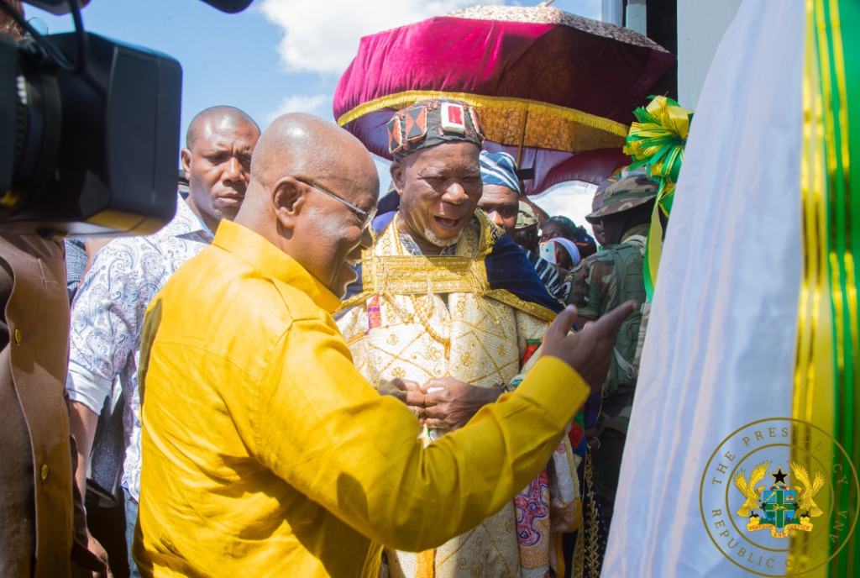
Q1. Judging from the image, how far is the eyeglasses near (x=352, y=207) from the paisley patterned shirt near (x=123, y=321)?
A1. 79.0cm

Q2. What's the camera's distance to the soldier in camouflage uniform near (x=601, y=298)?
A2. 310.0cm

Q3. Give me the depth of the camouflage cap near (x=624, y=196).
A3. 324.9cm

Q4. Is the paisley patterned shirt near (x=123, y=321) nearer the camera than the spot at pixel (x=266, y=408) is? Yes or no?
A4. no

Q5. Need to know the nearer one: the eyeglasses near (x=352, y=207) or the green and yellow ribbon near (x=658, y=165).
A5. the eyeglasses

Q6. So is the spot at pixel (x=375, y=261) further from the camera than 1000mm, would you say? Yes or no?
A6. yes

